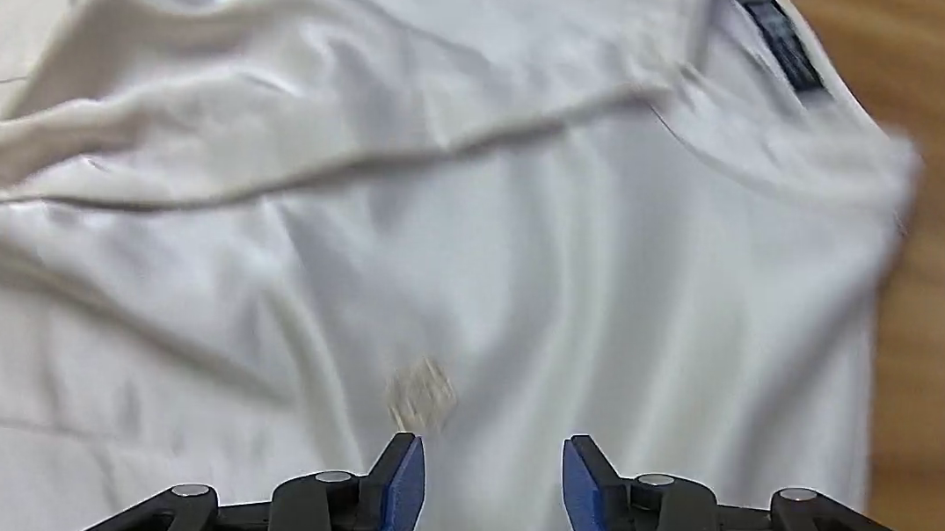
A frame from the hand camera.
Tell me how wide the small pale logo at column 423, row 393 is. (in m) About 0.022 metres
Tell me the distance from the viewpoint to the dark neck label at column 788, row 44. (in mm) About 254 millimetres
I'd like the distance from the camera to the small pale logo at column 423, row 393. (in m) About 0.210 metres
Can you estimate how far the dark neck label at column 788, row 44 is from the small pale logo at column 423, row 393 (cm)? About 21.4 centimetres
